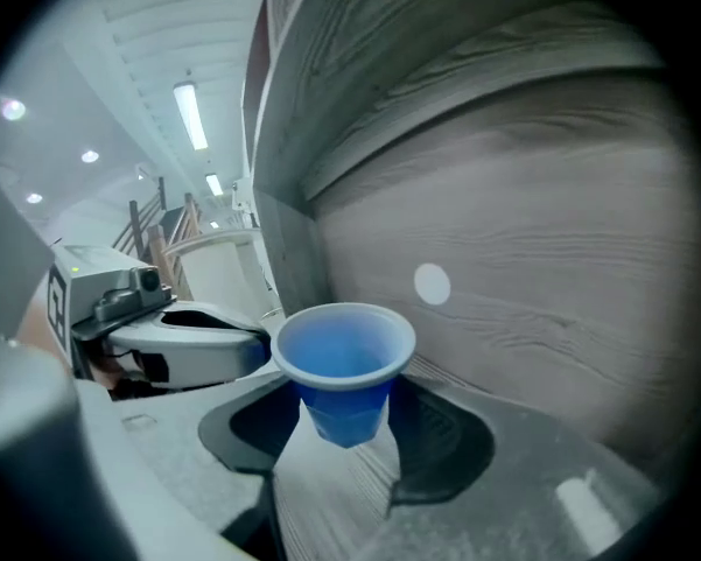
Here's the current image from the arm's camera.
Determine whether the small blue cup is located at a distance greater than 4.5 cm from the camera. Reply YES or NO. Write can't see it for anything that's not in the picture.
YES
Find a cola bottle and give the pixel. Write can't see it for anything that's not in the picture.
can't see it
What is the distance between the camera and the point at 498,376? Measure in cm.
About 13.6 cm.
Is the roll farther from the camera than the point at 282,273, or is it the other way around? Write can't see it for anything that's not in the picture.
can't see it
